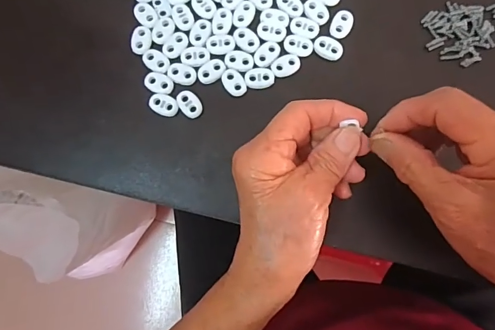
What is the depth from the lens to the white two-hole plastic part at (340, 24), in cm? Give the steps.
Edges: (341, 10), (341, 39)
Physical size across the view ≈ 2.2 cm
Apparent size = 39 - 10 = 29 px
Focal length ≈ 400 px
Distance from the camera = focal length × physical size / apparent size = 400 × 2.2 / 29 = 30.3 cm
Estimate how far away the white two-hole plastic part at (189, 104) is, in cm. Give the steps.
Edges: (189, 90), (189, 118)
Physical size across the view ≈ 2.1 cm
Apparent size = 118 - 90 = 28 px
Distance from the camera = focal length × physical size / apparent size = 400 × 2.1 / 28 = 30.0 cm
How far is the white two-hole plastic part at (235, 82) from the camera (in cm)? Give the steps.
Edges: (233, 69), (233, 96)
Physical size across the view ≈ 2.1 cm
Apparent size = 96 - 69 = 27 px
Distance from the camera = focal length × physical size / apparent size = 400 × 2.1 / 27 = 31.1 cm
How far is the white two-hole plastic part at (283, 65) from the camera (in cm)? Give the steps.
Edges: (270, 66), (300, 65)
Physical size across the view ≈ 2.3 cm
Apparent size = √((300 - 270)² + (66 - 65)²) = 30 px
Distance from the camera = focal length × physical size / apparent size = 400 × 2.3 / 30 = 30.7 cm
